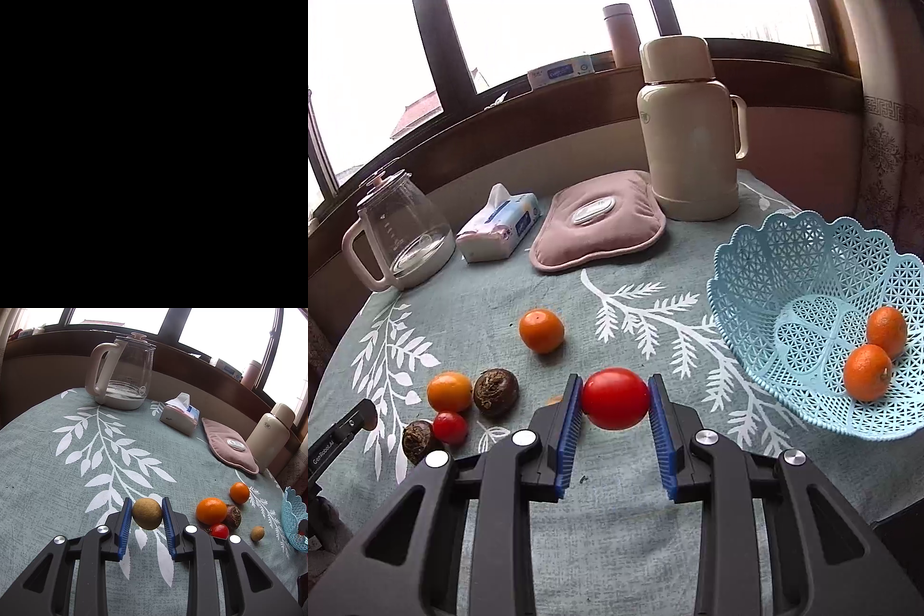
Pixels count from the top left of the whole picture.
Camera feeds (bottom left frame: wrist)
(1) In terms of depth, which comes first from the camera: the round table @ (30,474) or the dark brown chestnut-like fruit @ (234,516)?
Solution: the round table
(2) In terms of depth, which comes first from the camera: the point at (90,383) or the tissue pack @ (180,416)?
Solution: the point at (90,383)
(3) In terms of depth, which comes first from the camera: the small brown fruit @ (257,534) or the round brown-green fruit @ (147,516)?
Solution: the round brown-green fruit
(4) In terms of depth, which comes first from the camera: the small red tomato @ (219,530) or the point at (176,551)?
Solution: the point at (176,551)
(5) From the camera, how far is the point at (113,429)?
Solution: 25.7 centimetres
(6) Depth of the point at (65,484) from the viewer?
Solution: 14.3 centimetres
